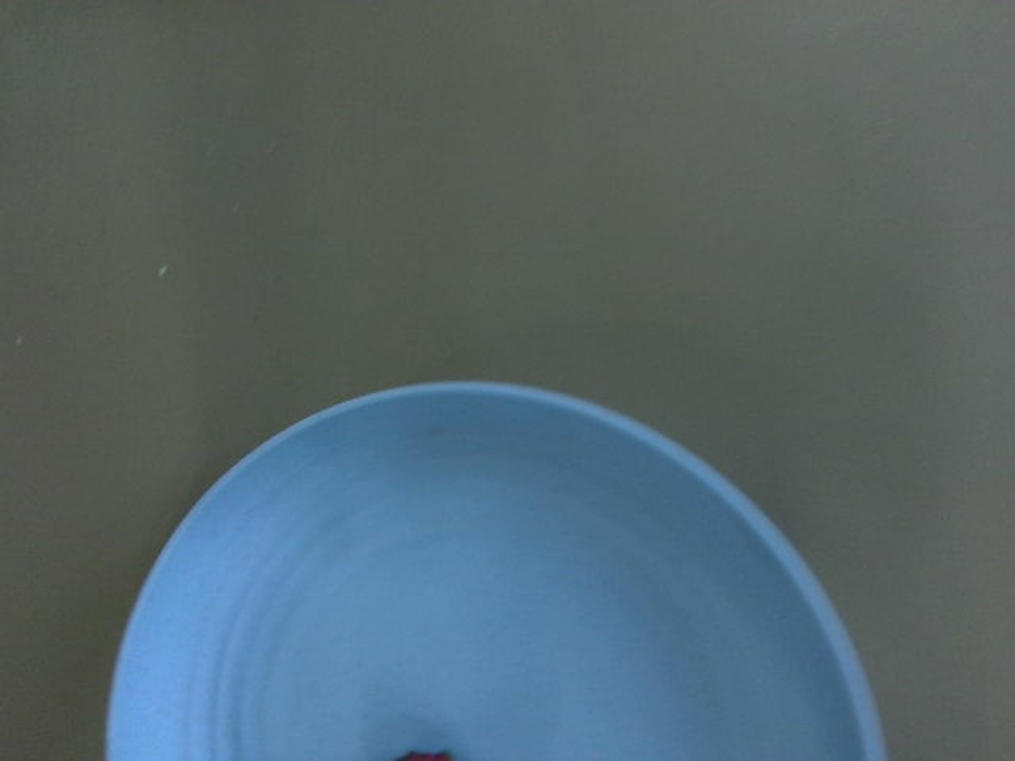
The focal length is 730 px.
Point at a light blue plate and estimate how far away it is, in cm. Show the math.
Pixel: (487, 571)
Edges: (153, 572), (808, 572)
Apparent span = 808 - 153 = 655 px
Actual span ≈ 19.1 cm
Depth = focal length * actual span / apparent span = 730 * 19.1 / 655 = 21.3 cm
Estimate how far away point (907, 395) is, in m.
0.200
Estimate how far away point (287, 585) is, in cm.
23.2
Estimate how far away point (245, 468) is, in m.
0.219
